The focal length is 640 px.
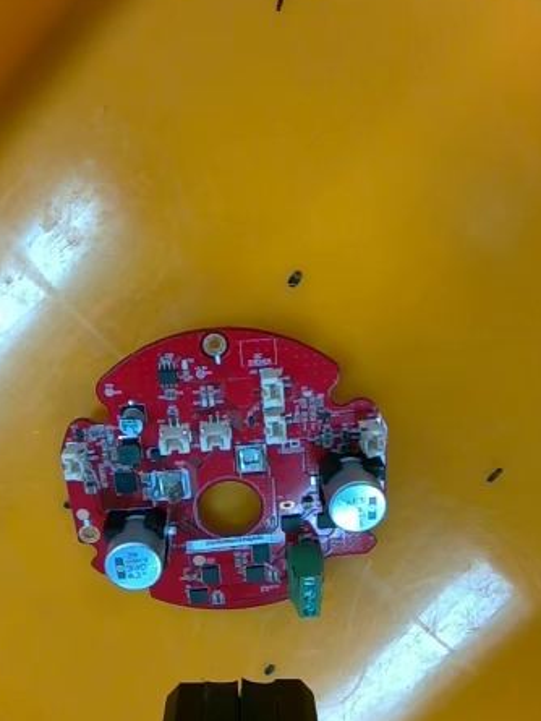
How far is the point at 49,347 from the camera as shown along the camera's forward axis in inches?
7.01

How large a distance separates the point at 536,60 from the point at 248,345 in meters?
0.107

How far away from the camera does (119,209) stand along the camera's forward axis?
6.83 inches

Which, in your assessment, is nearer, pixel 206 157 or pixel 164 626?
pixel 206 157

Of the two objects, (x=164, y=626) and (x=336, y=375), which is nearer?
(x=336, y=375)

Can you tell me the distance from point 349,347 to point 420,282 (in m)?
0.027

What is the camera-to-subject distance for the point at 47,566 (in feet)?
0.621

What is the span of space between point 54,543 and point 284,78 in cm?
14.8

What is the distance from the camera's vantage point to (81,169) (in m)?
0.171

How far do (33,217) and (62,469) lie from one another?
0.072 meters

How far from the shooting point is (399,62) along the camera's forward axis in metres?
0.173

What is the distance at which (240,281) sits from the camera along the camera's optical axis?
179 mm

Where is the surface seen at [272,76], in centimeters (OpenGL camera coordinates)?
(0.0, 7.4, -17.1)

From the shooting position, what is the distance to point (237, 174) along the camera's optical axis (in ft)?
0.572

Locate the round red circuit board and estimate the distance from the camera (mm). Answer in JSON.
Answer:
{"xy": [224, 467], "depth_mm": 178}

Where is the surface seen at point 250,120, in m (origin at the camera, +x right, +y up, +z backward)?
(-0.006, 0.063, -0.172)

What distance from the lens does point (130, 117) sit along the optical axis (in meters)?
0.170
